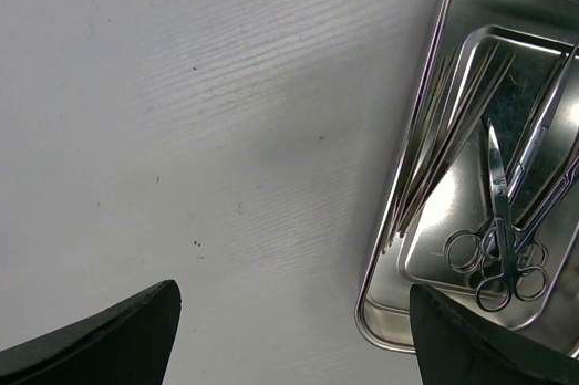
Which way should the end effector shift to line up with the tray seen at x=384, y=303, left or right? Right.
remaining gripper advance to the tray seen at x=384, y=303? 9 cm.
